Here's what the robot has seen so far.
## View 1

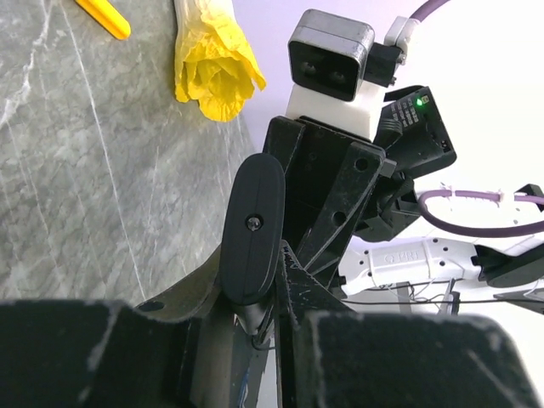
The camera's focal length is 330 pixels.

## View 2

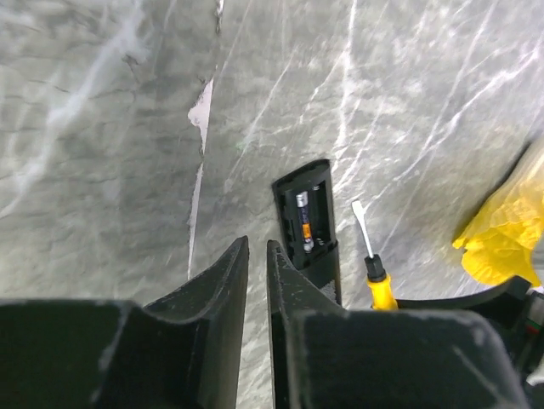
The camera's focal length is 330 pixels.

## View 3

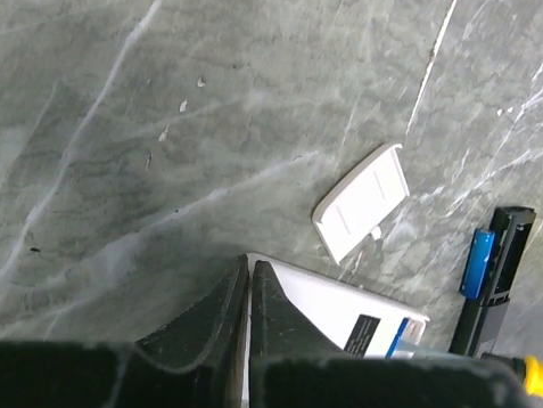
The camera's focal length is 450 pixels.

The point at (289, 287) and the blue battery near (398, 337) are 0.072m apart.
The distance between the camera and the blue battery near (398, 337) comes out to 0.211m.
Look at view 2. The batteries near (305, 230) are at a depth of 0.201m.
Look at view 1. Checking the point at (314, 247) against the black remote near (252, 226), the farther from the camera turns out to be the point at (314, 247).
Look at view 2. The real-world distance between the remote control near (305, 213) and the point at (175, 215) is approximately 0.075m.
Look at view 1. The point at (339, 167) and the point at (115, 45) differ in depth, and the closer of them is the point at (339, 167).
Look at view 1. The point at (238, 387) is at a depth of 0.439m.
